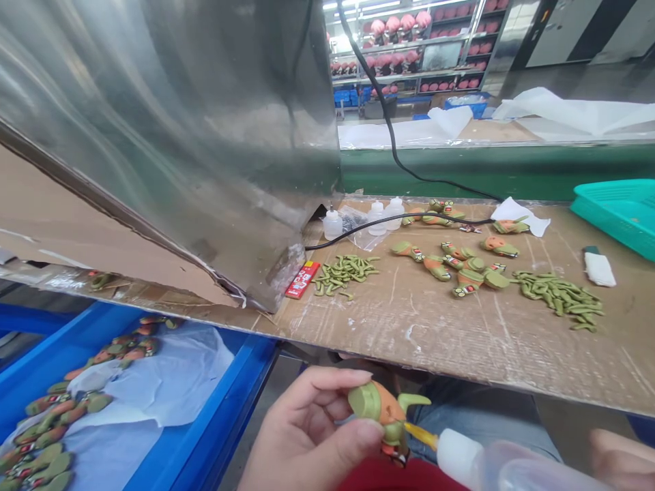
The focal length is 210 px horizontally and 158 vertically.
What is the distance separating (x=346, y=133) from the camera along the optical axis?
2.920 ft

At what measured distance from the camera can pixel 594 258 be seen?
31.9 cm

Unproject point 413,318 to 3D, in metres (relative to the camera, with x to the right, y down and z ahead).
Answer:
(0.117, 0.131, 0.294)

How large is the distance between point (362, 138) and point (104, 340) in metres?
1.15

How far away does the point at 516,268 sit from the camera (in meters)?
0.33

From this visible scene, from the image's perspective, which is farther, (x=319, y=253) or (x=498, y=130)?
(x=498, y=130)

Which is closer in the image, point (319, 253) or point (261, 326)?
point (261, 326)

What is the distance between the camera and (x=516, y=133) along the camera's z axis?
0.73 meters

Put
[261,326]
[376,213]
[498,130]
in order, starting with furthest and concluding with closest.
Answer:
[498,130] → [376,213] → [261,326]

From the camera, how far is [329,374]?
0.16 meters

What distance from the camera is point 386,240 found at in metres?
0.41

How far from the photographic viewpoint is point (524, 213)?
15.29 inches

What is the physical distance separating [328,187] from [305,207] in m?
0.11

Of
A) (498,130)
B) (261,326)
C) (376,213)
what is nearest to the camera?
(261,326)

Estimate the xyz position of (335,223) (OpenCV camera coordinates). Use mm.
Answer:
(14, -54, 384)

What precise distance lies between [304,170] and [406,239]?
0.815ft

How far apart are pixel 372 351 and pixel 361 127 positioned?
1113 millimetres

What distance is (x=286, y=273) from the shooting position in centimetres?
32.5

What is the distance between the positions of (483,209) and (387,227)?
0.22 metres

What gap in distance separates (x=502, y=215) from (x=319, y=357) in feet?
3.01

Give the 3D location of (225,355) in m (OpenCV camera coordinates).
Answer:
(-0.213, 0.303, 0.462)

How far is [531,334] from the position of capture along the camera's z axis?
0.858 ft
